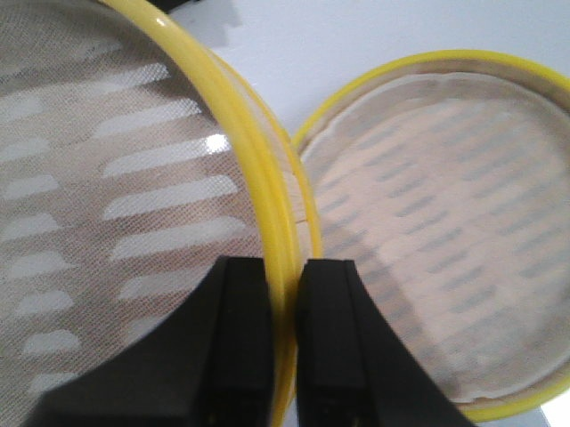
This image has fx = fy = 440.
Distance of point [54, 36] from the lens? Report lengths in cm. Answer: Approx. 15.6 cm
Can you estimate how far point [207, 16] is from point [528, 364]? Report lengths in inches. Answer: Approx. 14.3 in
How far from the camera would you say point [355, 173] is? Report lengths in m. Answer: Approx. 0.304 m
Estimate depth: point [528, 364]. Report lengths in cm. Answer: Approx. 26.0 cm
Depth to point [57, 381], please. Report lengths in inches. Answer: Approx. 6.2 in
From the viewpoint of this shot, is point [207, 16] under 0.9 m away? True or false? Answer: True
